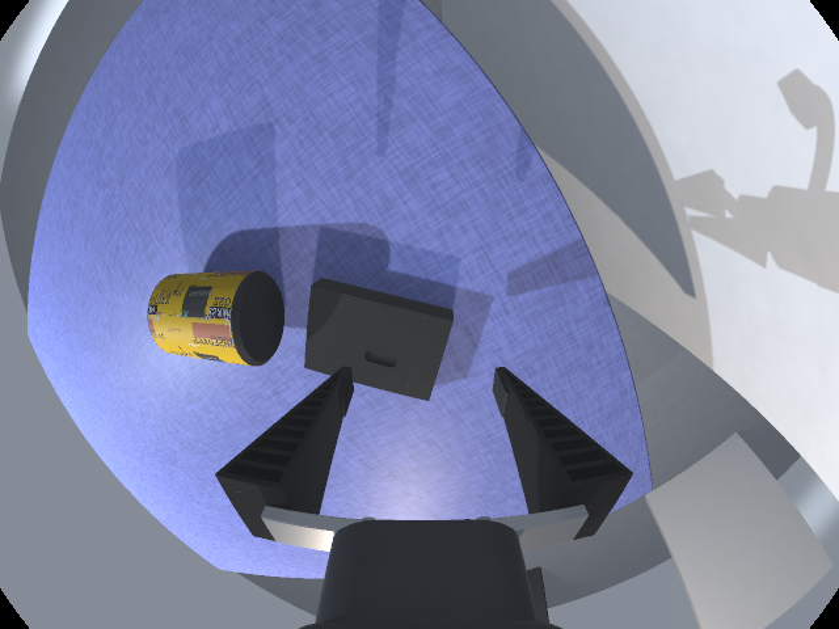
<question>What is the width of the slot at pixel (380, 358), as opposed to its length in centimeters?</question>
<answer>1</answer>
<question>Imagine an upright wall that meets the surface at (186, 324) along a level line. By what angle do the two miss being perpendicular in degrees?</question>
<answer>11</answer>
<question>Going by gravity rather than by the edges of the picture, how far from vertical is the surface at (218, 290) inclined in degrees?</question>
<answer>36</answer>
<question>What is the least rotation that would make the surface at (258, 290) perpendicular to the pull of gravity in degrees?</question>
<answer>90</answer>
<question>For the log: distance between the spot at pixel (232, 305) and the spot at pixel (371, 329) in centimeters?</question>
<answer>10</answer>
